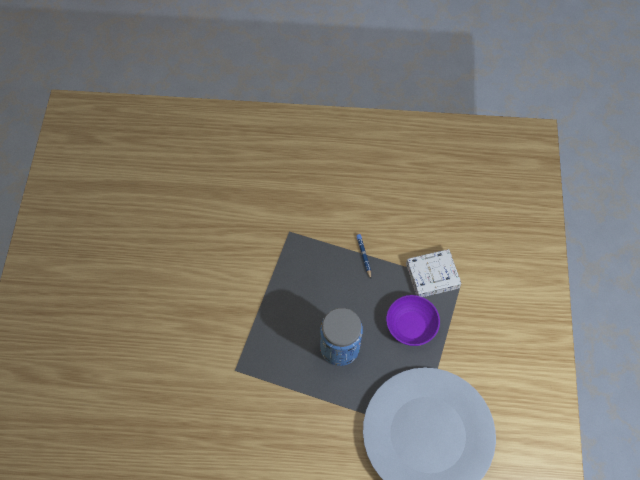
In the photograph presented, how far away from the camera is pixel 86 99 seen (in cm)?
180.1

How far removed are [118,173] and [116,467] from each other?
639 mm

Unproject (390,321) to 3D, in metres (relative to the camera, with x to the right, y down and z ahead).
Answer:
(0.142, 0.164, 1.547)

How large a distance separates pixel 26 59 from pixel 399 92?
4.130 ft

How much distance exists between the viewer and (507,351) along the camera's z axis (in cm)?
154.2

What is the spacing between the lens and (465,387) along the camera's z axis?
148.8 centimetres

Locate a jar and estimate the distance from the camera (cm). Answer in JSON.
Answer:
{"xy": [340, 336], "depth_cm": 141.5}

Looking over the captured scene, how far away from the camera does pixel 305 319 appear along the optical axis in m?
1.568

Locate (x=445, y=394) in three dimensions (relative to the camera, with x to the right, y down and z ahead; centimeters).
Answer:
(24.3, 30.0, 149.4)

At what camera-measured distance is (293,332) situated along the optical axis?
1556 mm

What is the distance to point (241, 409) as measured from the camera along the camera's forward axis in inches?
58.66

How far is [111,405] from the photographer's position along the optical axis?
1493 mm

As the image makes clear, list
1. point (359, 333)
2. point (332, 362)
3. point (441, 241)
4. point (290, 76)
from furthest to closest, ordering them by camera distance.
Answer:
1. point (290, 76)
2. point (441, 241)
3. point (332, 362)
4. point (359, 333)

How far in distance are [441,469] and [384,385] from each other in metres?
0.186

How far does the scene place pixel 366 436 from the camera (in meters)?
1.445

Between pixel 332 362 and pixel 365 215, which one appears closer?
pixel 332 362

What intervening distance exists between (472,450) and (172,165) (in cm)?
88.0

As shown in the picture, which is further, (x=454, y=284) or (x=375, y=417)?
(x=454, y=284)

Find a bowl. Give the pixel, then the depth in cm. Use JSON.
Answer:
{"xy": [413, 320], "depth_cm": 156.4}
